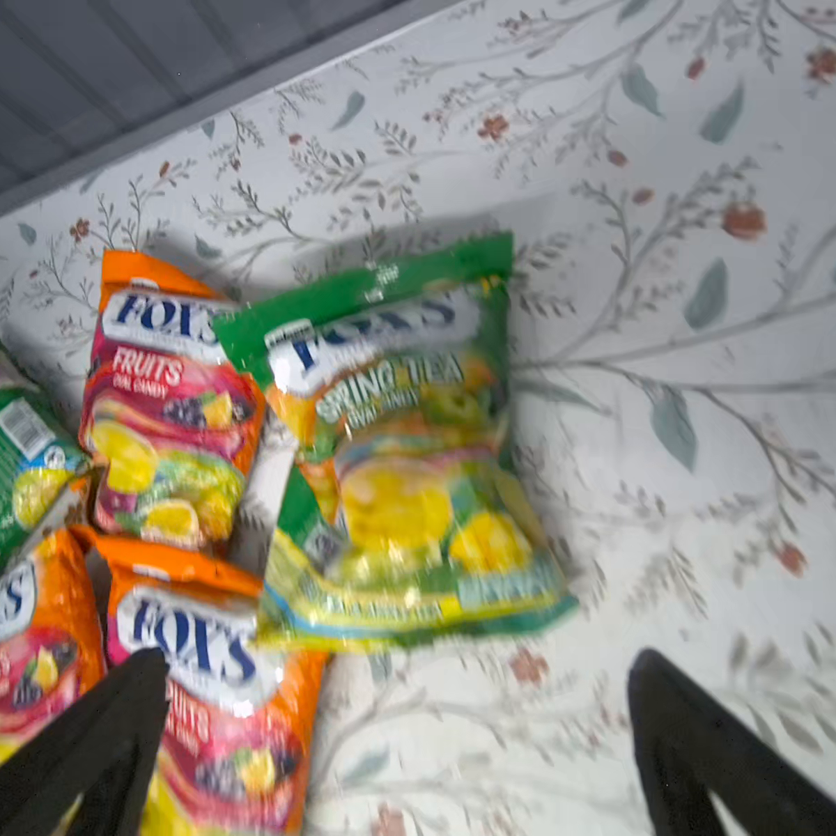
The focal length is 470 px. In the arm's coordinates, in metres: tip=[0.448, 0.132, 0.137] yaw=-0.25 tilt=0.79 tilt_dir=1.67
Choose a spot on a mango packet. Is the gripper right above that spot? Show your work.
Mango packet: pixel (409, 555)
Spot straight below the gripper: (468, 612)
Gap right in the image ≈ -0.018 m
Gap up in the image ≈ 0.019 m
Image right, in the arm's axes = (cos(yaw), sin(yaw)) = (cos(-0.25), sin(-0.25)) = (0.969, -0.247)
Image up, in the arm's axes = (-sin(yaw), cos(yaw)) = (0.247, 0.969)
Move = gap right × image right + gap up × image up = -0.018 × (0.969, -0.247) + 0.019 × (0.247, 0.969) = (-0.013, 0.023) m
Goal = tip + move = (0.448, 0.132) + (-0.013, 0.023) = (0.435, 0.155) m
Length of the move = √((-0.013)² + 0.023²) = 0.026 m
Lined up (within 0.02 m)? 0.026 ≥ 0.02, so no
